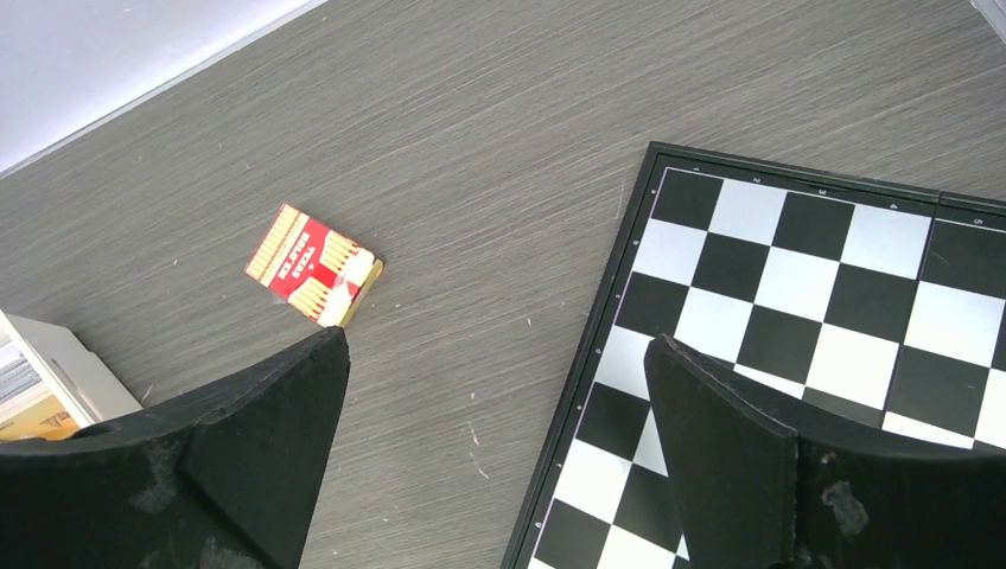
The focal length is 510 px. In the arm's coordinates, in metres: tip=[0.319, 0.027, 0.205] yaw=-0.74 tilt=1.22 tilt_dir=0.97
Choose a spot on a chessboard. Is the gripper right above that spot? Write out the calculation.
Chessboard: pixel (819, 275)
Going straight down, the gripper lands at: (600, 399)
Error right in the picture: about 0.125 m
Error up in the picture: about 0.062 m
Picture right, in the arm's axes = (cos(yaw), sin(yaw)) = (cos(-0.74), sin(-0.74)) = (0.738, -0.674)
Picture up, in the arm's axes = (-sin(yaw), cos(yaw)) = (0.674, 0.738)
Move = error right * picture right + error up * picture up = 0.125 * (0.738, -0.674) + 0.062 * (0.674, 0.738) = (0.134, -0.038) m
New position = tip + move = (0.319, 0.027) + (0.134, -0.038) = (0.453, -0.011) m
Length of the move = sqrt(0.134^2 + (-0.038)^2) = 0.139 m
Lined up (within 0.02 m)? 0.139 >= 0.02, so no
